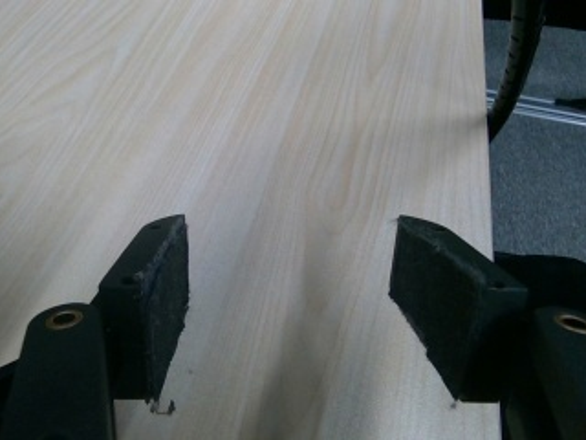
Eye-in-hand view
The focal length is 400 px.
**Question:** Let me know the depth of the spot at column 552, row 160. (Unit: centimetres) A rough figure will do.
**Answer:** It's roughly 114 centimetres from the lens.

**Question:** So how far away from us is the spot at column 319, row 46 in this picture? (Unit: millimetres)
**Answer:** About 267 millimetres from the camera.

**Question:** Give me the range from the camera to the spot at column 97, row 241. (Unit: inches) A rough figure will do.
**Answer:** Its depth is about 7 inches.

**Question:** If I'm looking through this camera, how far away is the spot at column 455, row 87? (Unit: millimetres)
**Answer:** Its depth is about 249 millimetres.

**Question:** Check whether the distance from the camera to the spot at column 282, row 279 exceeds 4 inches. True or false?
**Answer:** True

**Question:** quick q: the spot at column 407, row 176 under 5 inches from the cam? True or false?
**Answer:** False

